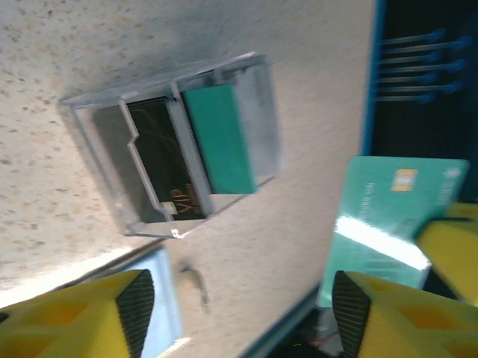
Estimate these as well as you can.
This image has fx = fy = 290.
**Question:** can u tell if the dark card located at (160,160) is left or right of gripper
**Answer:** Pretty sure it's left.

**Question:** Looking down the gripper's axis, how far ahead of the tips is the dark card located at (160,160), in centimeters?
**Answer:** About 11 centimeters.

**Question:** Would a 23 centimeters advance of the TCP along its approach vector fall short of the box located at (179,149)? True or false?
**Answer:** false

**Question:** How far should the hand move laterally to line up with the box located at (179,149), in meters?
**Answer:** 0.04 meters to the left or so.

